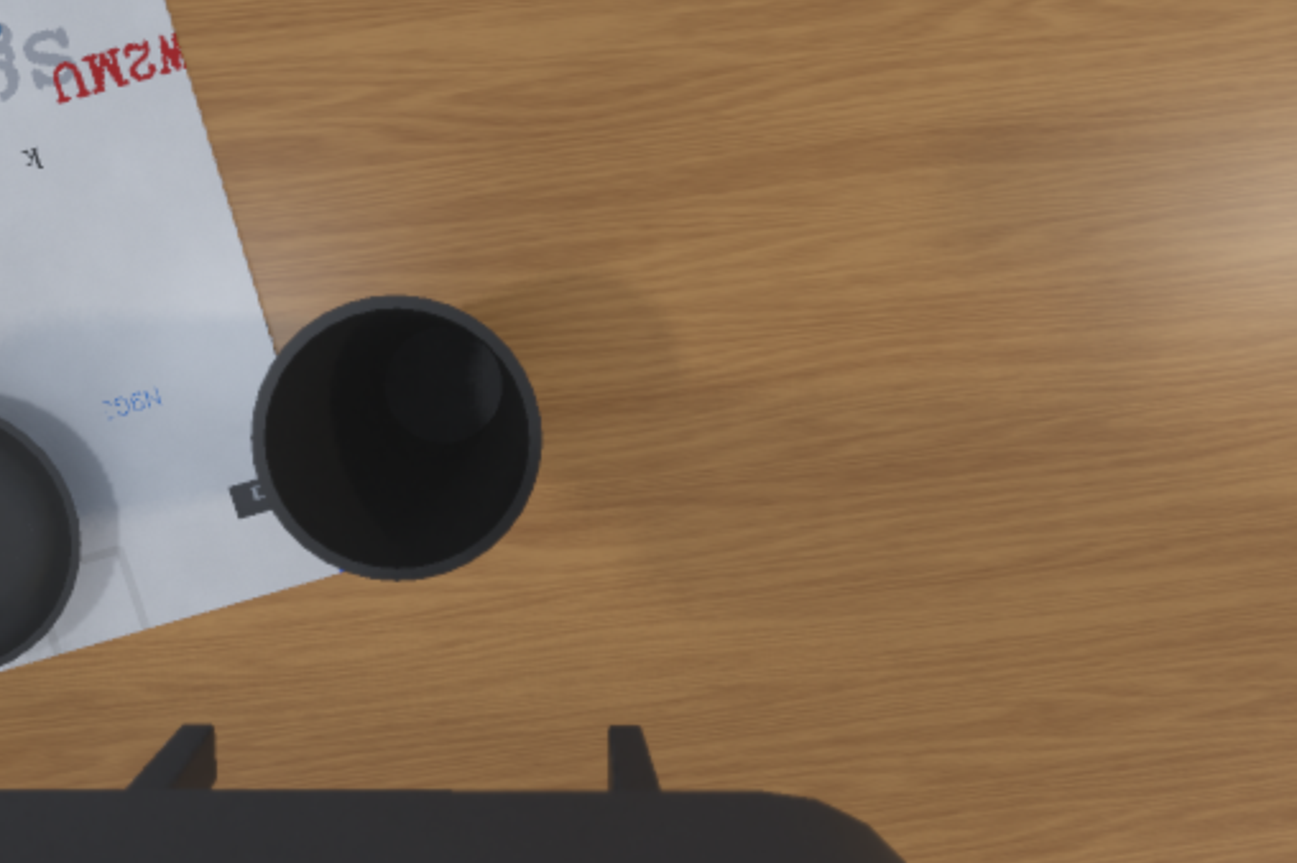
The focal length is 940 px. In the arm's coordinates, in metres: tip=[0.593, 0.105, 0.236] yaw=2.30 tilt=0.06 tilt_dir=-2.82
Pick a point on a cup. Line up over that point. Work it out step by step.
Cup: at (397, 437)
Spot straight below the gripper: (483, 475)
Gap right in the picture ≈ -0.027 m
Gap up in the picture ≈ 0.016 m
Picture right, in the arm's axes = (cos(yaw), sin(yaw)) = (cos(2.30), sin(2.30)) = (-0.666, 0.746)
Picture up, in the arm's axes = (-sin(yaw), cos(yaw)) = (-0.746, -0.666)
Move = gap right * picture right + gap up * picture up = -0.027 * (-0.666, 0.746) + 0.016 * (-0.746, -0.666) = (0.006, -0.031) m
Goal = tip + move = (0.593, 0.105) + (0.006, -0.031) = (0.599, 0.074) m
Distance to move = sqrt(0.006^2 + (-0.031)^2) = 0.032 m
Lined up before the move (within 0.02 m)? 0.032 >= 0.02, so no
